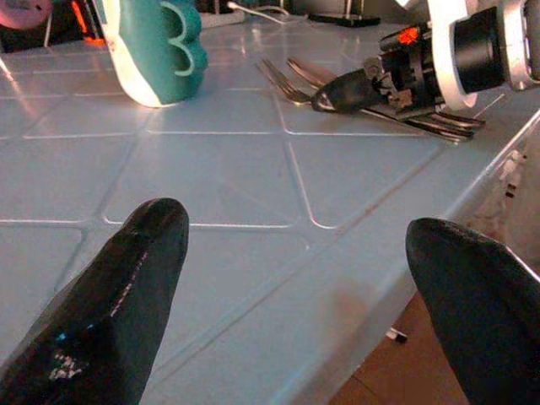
The range from the camera to point 195,364 is 0.109 metres.
Point 173,171 appears at a camera distance of 0.209 metres.
Of point 423,29 and point 118,52, the camera is farther from point 118,52.
Of point 84,235 and point 3,29, the more distant from the viewpoint is point 3,29.
Point 238,316 lies at roughly 0.124 metres from the camera.
